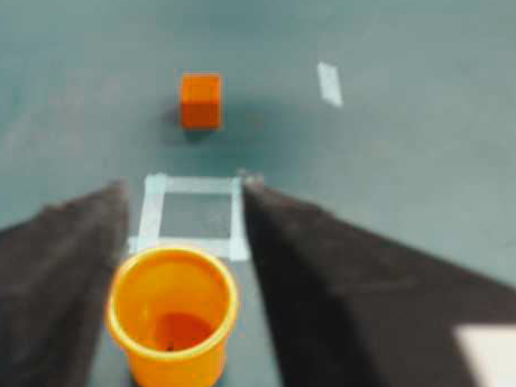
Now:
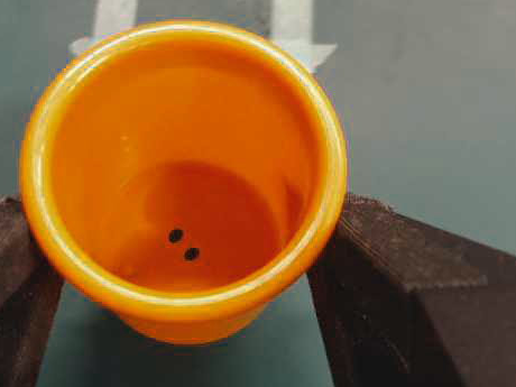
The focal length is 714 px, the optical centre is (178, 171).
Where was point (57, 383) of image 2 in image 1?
out of view
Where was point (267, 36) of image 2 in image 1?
[227, 238]
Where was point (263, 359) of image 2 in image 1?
out of view
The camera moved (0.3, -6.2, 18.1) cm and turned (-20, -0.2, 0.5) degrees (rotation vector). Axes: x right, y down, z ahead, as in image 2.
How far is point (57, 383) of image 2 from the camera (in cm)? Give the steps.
Match in image 1: out of view, so can't triangulate
Depth ≈ 16.8 cm
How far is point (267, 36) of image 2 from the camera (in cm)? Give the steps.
Match in image 1: (227, 238)
Lens distortion: small
Without the rotation = (227, 238) rotated by (20, 0.2, -0.5) degrees = (230, -16)
Parallax in y = -16 − 36 = -52 px
Pixels from centre = -16 − 171 = -187 px
Depth = (focal length × move down − pixels from centre × move ahead) / parallax = (714 × (-6.2) − (-187) × 18.1) / (-52) = (-4426.8 − (-3384.7)) / (-52) = -1042.1 / (-52) = 20.0 cm
